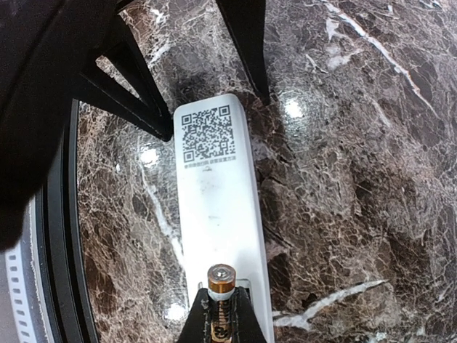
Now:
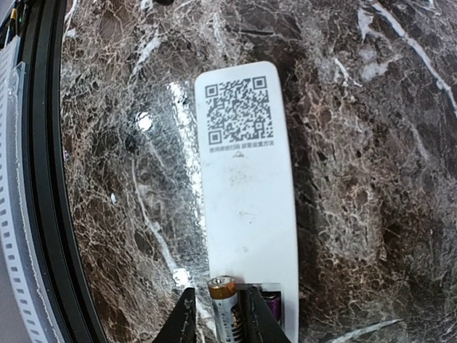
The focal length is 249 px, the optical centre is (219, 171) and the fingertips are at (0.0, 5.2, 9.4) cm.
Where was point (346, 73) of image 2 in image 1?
[314, 64]
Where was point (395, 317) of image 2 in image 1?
[379, 278]
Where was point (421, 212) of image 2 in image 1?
[390, 171]
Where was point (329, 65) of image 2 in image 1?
[301, 59]
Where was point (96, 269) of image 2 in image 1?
[93, 235]
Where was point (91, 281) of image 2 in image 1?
[85, 248]
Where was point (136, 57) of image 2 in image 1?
[150, 58]
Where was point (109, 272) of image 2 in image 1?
[104, 237]
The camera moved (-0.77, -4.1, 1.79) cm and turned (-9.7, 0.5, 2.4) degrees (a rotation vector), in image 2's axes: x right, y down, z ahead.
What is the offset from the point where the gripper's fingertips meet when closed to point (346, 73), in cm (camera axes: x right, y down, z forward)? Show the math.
Match in image 1: (314, 64)
Lens distortion: noticeable, but triangulation still works here
Corrected for the turn = (314, 64) rotated by (9.7, -0.5, -2.4) degrees = (315, 6)
Disparity in y = 6 - 73 = -67 px
Pixels from centre = 6 - 171 = -165 px
Depth = (focal length * move down - pixels from centre * move ahead) / disparity = (249 * (-4.1) - (-165) * 1.79) / (-67) = (-1020.9 - (-295.35)) / (-67) = -725.55 / (-67) = 10.8 cm
Right of the camera ≈ 6.4 cm
Down from the camera ≈ -4.9 cm
From the fingertips = (right, down, depth) - fingertips = (6.4, -4.9, 10.8) - (0.0, 5.2, 9.4) = (6.4, -10.1, 1.4) cm
Would closing now pinch that exact spot? no
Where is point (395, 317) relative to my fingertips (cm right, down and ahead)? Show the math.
Match in image 1: (379, 278)
Lens distortion: too large to triangulate
Estimated depth ≈ 8.8 cm
Right of the camera ≈ 8.8 cm
Down from the camera ≈ 7.3 cm
From the fingertips = (right, down, depth) - fingertips = (8.8, 7.3, 8.8) - (0.0, 5.2, 9.4) = (8.8, 2.1, -0.6) cm
Would closing now pinch that exact spot? no
